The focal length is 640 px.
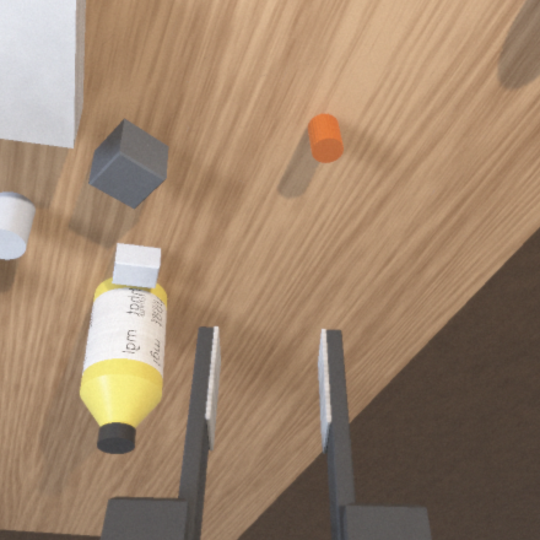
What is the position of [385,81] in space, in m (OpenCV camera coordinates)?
(0.081, -0.131, 0.445)

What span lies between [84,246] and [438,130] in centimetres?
30.7

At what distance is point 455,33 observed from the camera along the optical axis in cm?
42.0

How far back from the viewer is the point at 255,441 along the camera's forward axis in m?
0.857

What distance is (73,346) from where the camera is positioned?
0.666 metres

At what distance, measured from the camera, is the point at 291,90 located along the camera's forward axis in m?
0.445

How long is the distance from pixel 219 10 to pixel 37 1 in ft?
0.365

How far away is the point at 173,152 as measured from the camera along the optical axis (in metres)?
0.481

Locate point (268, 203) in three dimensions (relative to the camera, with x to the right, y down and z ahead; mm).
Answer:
(-2, -55, 527)

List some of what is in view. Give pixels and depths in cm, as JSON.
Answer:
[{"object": "cube", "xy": [129, 165], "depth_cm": 43.7}, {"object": "bottle", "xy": [124, 361], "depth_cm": 52.6}, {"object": "cap", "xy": [325, 138], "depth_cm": 44.4}, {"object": "cylinder", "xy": [7, 226], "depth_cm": 47.8}]

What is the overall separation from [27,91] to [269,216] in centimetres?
22.3

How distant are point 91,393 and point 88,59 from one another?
26.2cm

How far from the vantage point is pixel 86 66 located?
0.421 meters

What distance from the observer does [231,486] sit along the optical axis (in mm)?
967

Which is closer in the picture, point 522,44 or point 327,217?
point 522,44

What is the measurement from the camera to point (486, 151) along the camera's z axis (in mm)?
499
